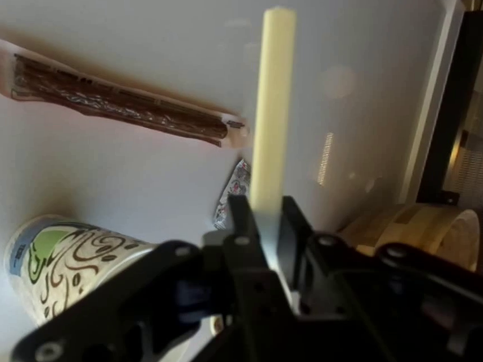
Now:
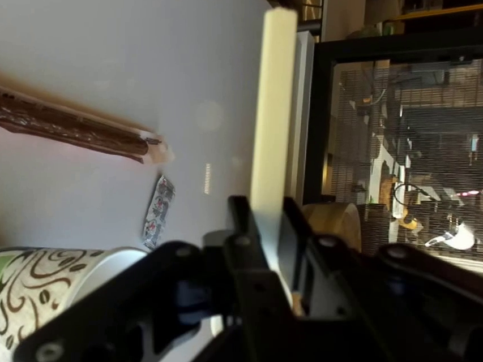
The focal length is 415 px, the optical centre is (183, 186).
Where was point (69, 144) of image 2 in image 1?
[143, 127]
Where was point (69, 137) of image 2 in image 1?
[143, 119]
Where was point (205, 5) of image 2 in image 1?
out of view
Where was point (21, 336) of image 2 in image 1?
[53, 311]
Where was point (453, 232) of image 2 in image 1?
out of view
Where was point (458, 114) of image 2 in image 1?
out of view
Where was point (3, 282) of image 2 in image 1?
[52, 256]
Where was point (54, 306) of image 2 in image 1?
[80, 291]
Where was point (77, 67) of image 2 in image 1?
[158, 50]
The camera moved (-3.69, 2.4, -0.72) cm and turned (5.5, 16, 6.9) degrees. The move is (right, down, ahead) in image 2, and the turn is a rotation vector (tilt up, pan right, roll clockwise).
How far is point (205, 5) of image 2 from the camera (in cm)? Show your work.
Match in image 1: out of view, so can't triangulate
Estimated depth ≈ 46.8 cm
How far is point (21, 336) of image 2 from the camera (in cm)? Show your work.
Match in image 1: (53, 311)
Lens distortion: small
Without the rotation = (53, 311) rotated by (-5.5, -16, -6.9) degrees = (-76, 403)
Shift in x = -76 - 21 = -97 px
Pixels from centre = -76 - 183 = -259 px
Depth = (focal length · move right - pixels from centre · move ahead) / shift = (415 · (-3.69) - (-259) · (-0.72)) / (-97) = (-1531.35 - 186.48) / (-97) = -1717.83 / (-97) = 17.7 cm
